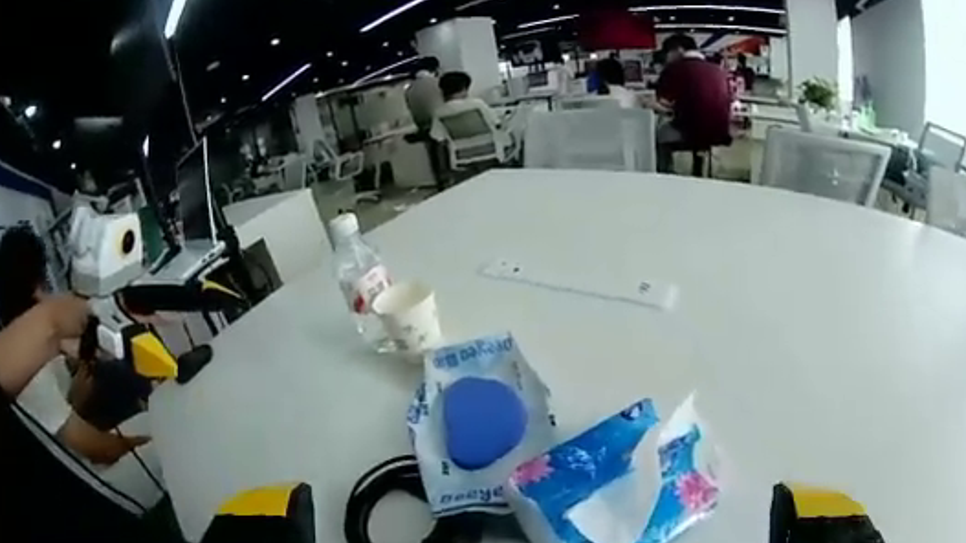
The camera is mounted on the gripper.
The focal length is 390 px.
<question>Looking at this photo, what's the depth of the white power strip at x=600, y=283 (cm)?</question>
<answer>Close to 54.4 cm.</answer>
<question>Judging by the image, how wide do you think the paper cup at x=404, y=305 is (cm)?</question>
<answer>Roughly 6.0 cm.</answer>
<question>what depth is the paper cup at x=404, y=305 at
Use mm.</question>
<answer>The depth is 429 mm.</answer>
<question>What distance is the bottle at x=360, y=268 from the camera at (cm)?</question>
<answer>It's roughly 41.9 cm from the lens.</answer>
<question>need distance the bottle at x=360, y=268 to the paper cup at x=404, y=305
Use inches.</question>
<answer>My estimate is 2.7 in.</answer>
